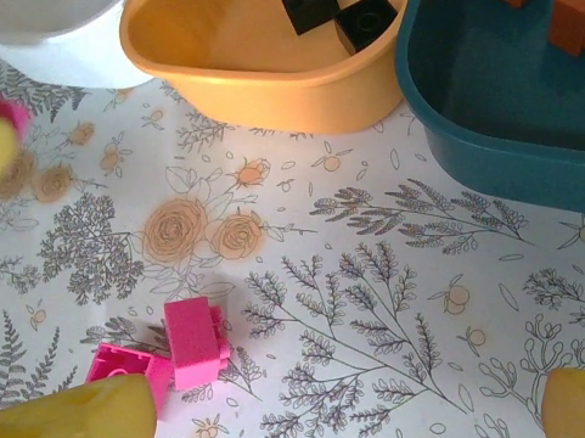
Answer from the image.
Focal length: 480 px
the pink lego at pixel (193,343) side-to-side offset	6.5 centimeters to the left.
